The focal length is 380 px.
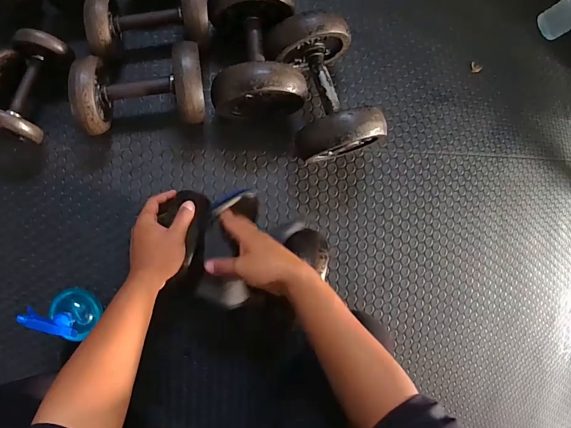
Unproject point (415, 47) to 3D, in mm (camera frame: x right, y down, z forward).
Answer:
(317, -363, 772)

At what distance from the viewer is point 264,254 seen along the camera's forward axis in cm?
45.1

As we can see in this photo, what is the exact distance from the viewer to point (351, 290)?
0.704 meters

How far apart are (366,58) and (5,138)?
2.560 ft

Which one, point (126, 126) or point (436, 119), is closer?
point (126, 126)

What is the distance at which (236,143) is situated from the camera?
68.6 cm

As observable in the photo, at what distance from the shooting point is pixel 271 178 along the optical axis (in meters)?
0.691

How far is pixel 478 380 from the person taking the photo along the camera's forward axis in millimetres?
760

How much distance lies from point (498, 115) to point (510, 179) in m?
0.154

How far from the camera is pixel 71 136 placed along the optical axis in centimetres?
62.4

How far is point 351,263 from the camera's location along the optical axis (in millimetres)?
708

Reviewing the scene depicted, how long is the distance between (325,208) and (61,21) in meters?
0.688

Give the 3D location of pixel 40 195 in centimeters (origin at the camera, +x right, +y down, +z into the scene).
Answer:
(-45.9, -2.9, 60.7)

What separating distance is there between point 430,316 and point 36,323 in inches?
28.46

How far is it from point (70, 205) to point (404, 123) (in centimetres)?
68.4

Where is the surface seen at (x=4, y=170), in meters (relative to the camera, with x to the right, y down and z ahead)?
(-0.547, -0.079, 0.592)

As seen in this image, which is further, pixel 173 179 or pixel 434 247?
pixel 434 247

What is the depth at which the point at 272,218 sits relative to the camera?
2.249ft

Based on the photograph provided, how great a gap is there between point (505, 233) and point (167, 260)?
0.756 m

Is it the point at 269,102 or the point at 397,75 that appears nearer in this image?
the point at 269,102

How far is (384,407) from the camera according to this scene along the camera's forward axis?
372mm
